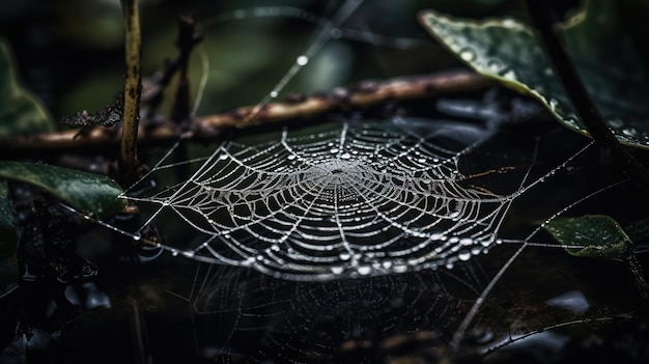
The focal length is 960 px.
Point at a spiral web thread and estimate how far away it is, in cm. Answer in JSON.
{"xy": [335, 203], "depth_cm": 50.8}
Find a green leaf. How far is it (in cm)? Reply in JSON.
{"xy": [591, 236], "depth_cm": 44.1}
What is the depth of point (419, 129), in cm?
59.1
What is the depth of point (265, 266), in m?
0.460
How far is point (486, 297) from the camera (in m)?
0.431
